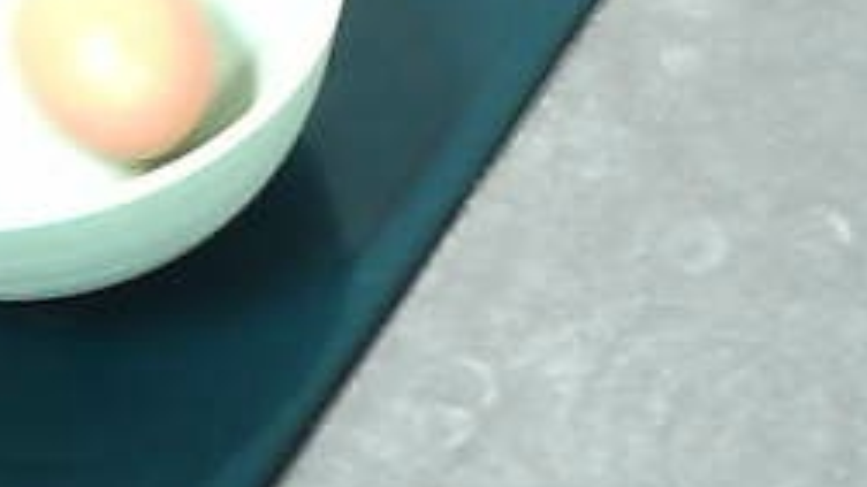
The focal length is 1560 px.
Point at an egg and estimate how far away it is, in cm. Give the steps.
Pixel: (108, 36)
Opposite edges: (15, 51), (212, 51)
Span in pixels = 212 - 15 = 197 px
Physical span: about 4.4 cm
Distance from the camera = focal length * physical span / span in pixels = 1560 * 4.4 / 197 = 34.8 cm
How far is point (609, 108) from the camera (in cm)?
36.7
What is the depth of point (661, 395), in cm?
32.1
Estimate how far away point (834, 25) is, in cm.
38.0
